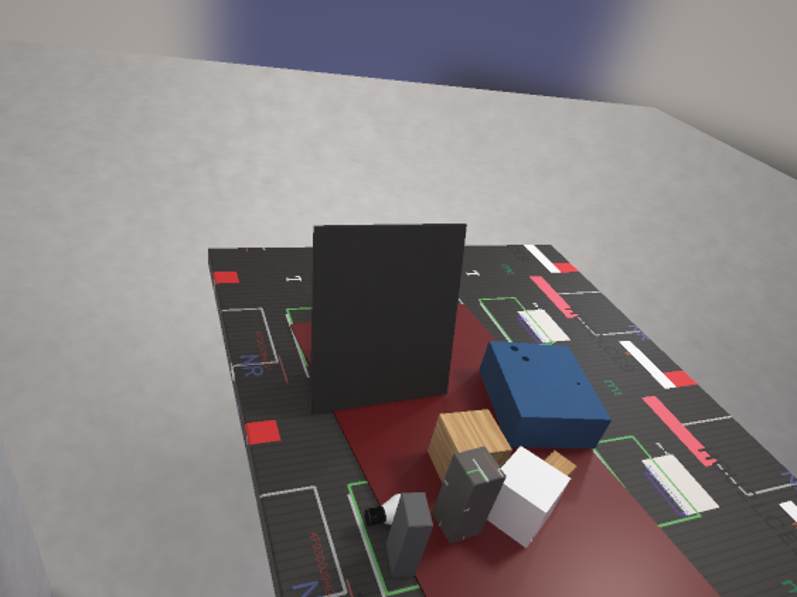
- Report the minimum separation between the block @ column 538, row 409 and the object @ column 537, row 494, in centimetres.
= 5
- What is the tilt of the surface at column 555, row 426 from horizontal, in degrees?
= 90
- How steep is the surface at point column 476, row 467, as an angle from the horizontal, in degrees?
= 0
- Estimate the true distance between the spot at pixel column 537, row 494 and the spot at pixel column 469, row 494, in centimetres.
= 7
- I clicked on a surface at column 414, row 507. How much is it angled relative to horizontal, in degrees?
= 1
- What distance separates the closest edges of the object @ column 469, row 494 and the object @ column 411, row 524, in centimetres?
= 3
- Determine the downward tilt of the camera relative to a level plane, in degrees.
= 32
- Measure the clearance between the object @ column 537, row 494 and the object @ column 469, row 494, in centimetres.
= 1
